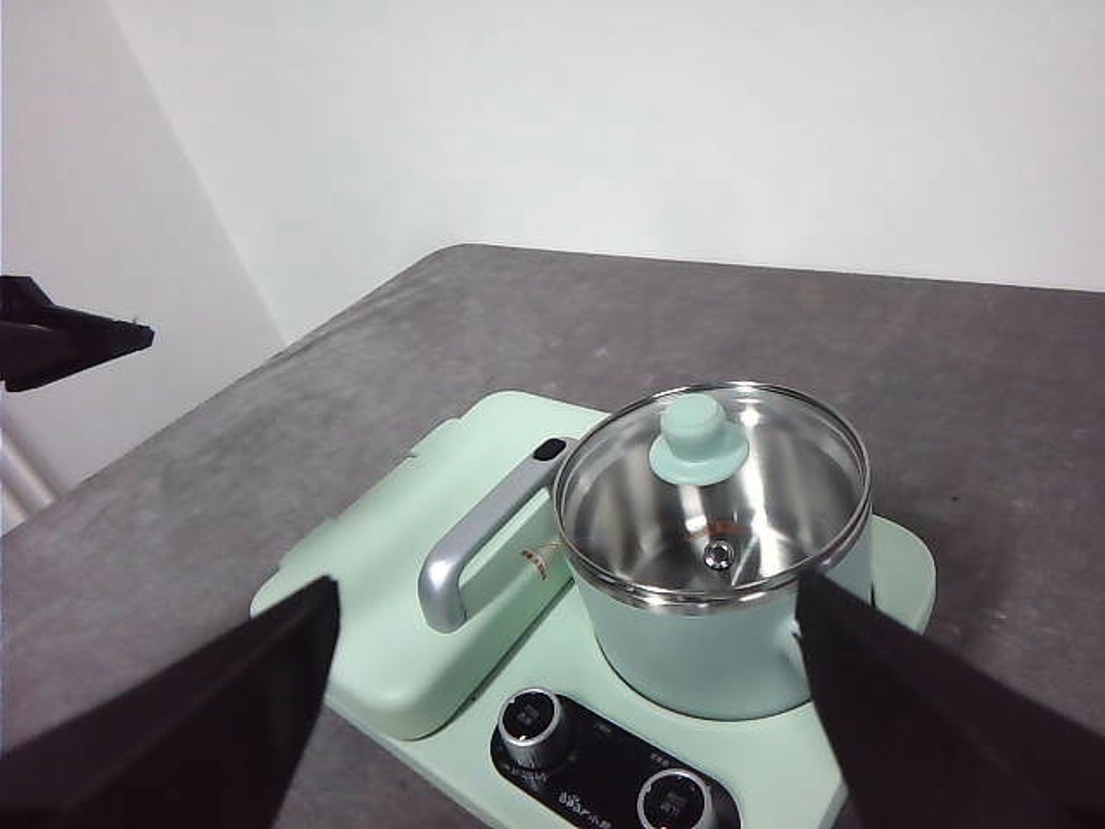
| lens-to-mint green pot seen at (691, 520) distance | 42.0 centimeters |
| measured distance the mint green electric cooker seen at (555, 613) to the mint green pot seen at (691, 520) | 10.4 centimeters |
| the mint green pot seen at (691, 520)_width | 13.5 centimeters |
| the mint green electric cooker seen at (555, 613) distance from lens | 46.1 centimeters |
